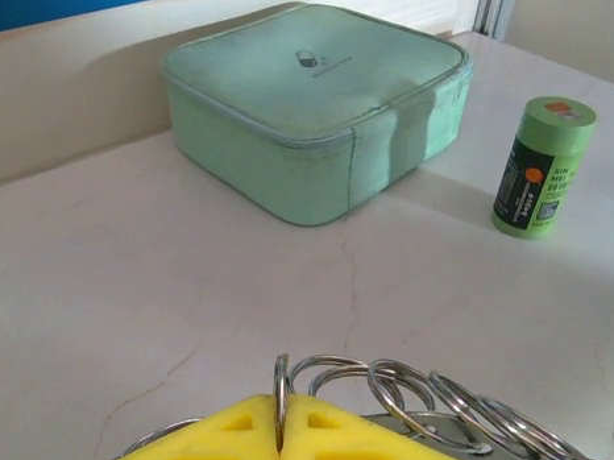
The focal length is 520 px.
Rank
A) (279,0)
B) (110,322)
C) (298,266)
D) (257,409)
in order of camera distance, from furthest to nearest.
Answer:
1. (279,0)
2. (298,266)
3. (110,322)
4. (257,409)

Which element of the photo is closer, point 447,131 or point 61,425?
point 61,425

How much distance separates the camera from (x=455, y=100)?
1.664 feet

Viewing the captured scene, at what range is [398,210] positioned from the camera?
472mm

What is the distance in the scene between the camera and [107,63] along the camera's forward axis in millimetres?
527

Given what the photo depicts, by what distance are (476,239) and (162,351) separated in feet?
0.886

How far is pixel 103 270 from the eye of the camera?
40.3cm

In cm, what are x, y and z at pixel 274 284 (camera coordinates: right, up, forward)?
(-2.5, -4.2, 39.9)

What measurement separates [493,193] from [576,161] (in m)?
0.101

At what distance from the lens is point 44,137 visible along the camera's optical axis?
525 millimetres

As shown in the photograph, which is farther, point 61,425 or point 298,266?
point 298,266

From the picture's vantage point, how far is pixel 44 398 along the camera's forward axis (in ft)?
1.039

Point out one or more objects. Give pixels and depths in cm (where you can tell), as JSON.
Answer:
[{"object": "keyring", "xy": [418, 397]}, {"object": "green cylinder", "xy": [543, 166], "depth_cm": 40.2}, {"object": "pale green case", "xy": [311, 102], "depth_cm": 43.8}]

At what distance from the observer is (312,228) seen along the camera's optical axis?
44.9 centimetres

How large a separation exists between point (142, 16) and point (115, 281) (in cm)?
29.2

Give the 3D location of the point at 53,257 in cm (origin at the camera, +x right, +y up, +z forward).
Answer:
(-20.9, -2.3, 41.3)

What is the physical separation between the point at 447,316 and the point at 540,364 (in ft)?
0.218

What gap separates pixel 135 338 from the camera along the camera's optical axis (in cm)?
35.5
